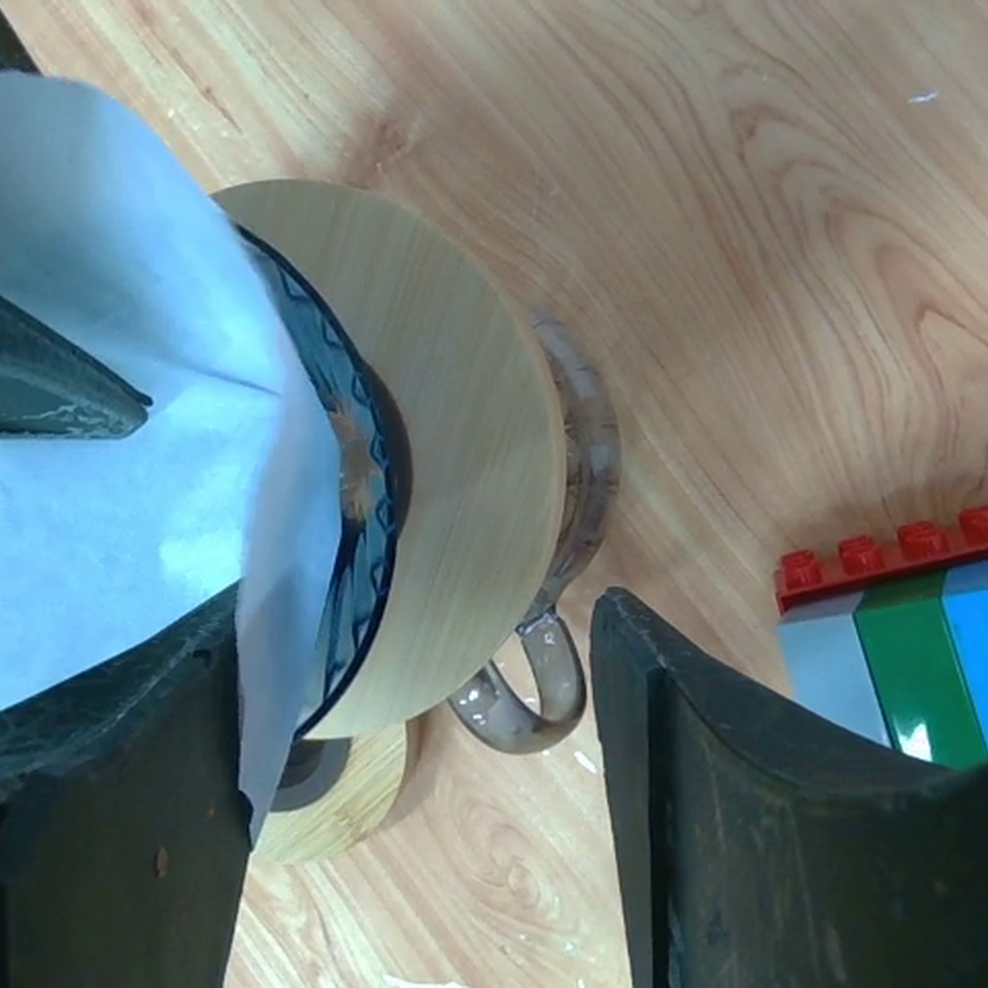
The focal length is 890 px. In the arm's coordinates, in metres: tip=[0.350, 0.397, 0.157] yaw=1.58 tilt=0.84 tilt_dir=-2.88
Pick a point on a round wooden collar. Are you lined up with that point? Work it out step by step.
Round wooden collar: at (439, 334)
Spot straight below the gripper: (483, 567)
Gap right in the picture ≈ -0.009 m
Gap up in the picture ≈ 0.046 m
Picture right, in the arm's axes = (cos(yaw), sin(yaw)) = (cos(1.58), sin(1.58)) = (-0.009, 1.000)
Picture up, in the arm's axes = (-sin(yaw), cos(yaw)) = (-1.000, -0.009)
Move = gap right × picture right + gap up × picture up = -0.009 × (-0.009, 1.000) + 0.046 × (-1.000, -0.009) = (-0.046, -0.009) m
Goal = tip + move = (0.350, 0.397) + (-0.046, -0.009) = (0.304, 0.388) m
Length of the move = √((-0.046)² + (-0.009)²) = 0.047 m
Lined up (within 0.02 m)? 0.047 ≥ 0.02, so no
